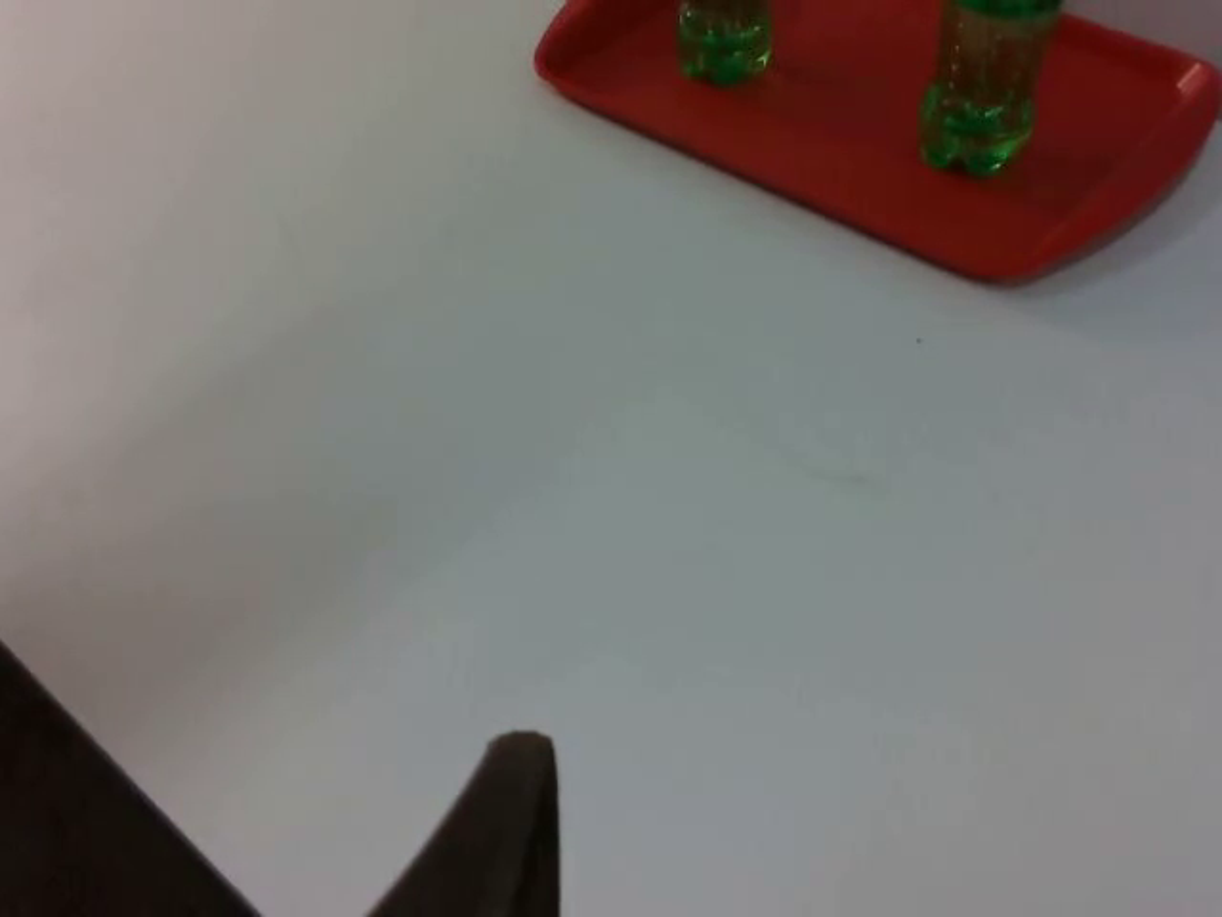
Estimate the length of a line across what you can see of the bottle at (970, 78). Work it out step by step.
True size ≈ 5.1 cm
Endpoints: (937, 72), (1033, 91)
Apparent size = sqrt((1033 - 937)^2 + (91 - 72)^2) = 98 px
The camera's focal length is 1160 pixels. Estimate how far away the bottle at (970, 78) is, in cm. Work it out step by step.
Distance = focal length * true size / apparent size = 1160 * 5.1 / 98 = 60.4 cm
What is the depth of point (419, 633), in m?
0.47
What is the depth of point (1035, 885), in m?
0.40
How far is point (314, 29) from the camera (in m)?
0.80
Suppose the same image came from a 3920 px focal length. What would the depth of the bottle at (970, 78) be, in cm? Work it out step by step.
Distance = focal length * true size / apparent size = 3920 * 5.1 / 98 = 204.0 cm
